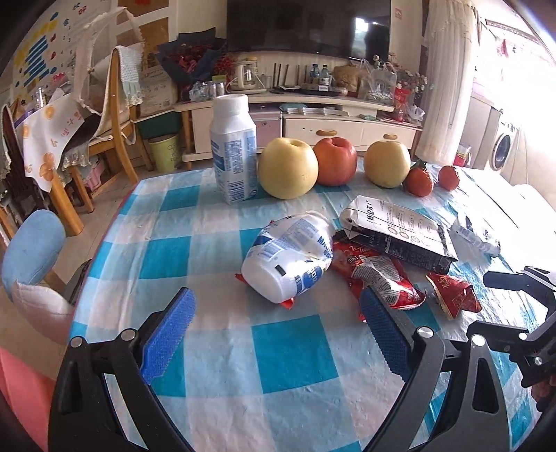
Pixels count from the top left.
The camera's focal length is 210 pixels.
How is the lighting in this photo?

Bright and fairly even

How much distance separates the camera from pixel 367,90?

46.5 in

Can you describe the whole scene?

A robot's view shows a blue-covered table holding fruit, a bottle and several packages. Dark gripper parts reach in from the edges of the picture. Behind the table are a cluttered counter, a dark panel and a chair draped with cloth.

Find the distance between the small red wrapper seen at 451,292 and the camera.

5.8 in

Work out which of the upright white bottle seen at 232,146 and the blue checked tablecloth seen at 292,362 is closer to the camera.

The blue checked tablecloth

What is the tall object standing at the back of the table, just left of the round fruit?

It is a white bottle with a blue-marked label.

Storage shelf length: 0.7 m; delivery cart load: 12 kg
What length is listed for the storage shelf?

0.7 m

